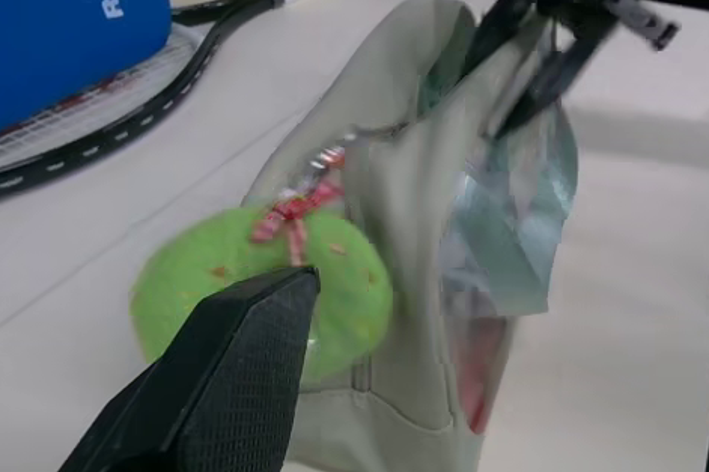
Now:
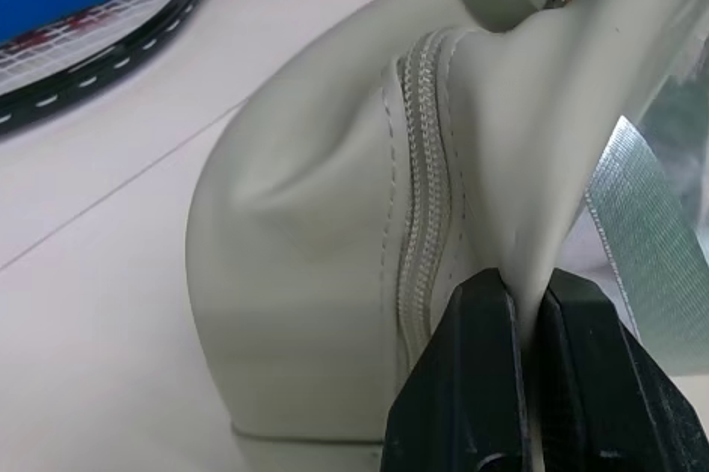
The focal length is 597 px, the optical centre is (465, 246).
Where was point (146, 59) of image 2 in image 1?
[165, 116]
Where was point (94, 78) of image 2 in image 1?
[125, 133]
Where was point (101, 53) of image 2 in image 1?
[131, 114]
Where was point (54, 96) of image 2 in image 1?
[96, 148]
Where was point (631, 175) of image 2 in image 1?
[469, 206]
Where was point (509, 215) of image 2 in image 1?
[401, 224]
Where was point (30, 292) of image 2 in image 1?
[92, 293]
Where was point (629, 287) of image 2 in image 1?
[476, 265]
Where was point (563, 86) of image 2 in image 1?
[431, 163]
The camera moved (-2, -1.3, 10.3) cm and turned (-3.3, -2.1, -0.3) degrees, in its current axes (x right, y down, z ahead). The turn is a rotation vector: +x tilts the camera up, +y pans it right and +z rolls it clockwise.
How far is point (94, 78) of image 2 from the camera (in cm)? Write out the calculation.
Same point in image 1: (125, 133)
Lens distortion: small
Corrected for the turn = (125, 133) rotated by (3.3, 2.1, 0.3) degrees = (150, 98)
Parallax in x = 150 − 94 = 56 px
Pixels from centre = 150 − 465 = -315 px
Depth = (focal length × move right − pixels from centre × move ahead) / parallax = (597 × (-2) − (-315) × 10.3) / 56 = (-1194 − (-3244.5)) / 56 = 2050.5 / 56 = 36.6 cm
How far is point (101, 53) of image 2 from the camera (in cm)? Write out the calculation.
Same point in image 1: (131, 114)
Lens distortion: small
Corrected for the turn = (131, 114) rotated by (3.3, 2.1, 0.3) degrees = (155, 79)
Parallax in x = 155 − 101 = 54 px
Pixels from centre = 155 − 465 = -310 px
Depth = (focal length × move right − pixels from centre × move ahead) / parallax = (597 × (-2) − (-310) × 10.3) / 54 = (-1194 − (-3193)) / 54 = 1999 / 54 = 37.0 cm
